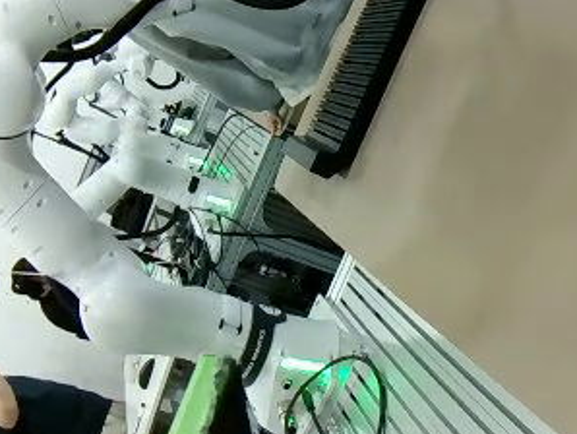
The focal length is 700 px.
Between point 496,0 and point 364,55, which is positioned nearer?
point 496,0

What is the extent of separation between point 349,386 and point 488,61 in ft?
1.768

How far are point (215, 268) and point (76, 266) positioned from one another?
115.2 centimetres

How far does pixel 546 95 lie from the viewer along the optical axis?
52.7cm

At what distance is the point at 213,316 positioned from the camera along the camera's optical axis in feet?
3.350

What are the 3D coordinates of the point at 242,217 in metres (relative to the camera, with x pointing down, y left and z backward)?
(0.004, 0.139, -2.111)

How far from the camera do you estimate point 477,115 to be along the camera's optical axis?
2.050 feet

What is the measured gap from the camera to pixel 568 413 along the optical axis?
0.389 meters

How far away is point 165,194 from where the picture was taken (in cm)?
216.8

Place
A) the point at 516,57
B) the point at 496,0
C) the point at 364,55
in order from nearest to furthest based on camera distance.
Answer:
the point at 516,57 < the point at 496,0 < the point at 364,55

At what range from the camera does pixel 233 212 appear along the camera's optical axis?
2.136m

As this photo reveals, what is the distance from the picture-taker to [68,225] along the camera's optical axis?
0.957 m

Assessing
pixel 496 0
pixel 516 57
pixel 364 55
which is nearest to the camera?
pixel 516 57

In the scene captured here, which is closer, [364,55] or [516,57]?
[516,57]

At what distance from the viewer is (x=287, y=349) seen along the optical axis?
103.3 cm

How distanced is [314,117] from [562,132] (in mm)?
583

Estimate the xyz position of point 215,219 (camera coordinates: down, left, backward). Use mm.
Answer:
(10, 224, -2133)

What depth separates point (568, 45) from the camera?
0.521 metres

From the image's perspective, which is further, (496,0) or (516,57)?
(496,0)

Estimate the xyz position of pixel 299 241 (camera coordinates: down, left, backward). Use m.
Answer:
(0.075, -0.031, -2.146)

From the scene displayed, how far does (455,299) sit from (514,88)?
195 mm

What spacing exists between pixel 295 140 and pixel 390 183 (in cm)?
28.7

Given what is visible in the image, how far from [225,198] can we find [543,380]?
72.62 inches
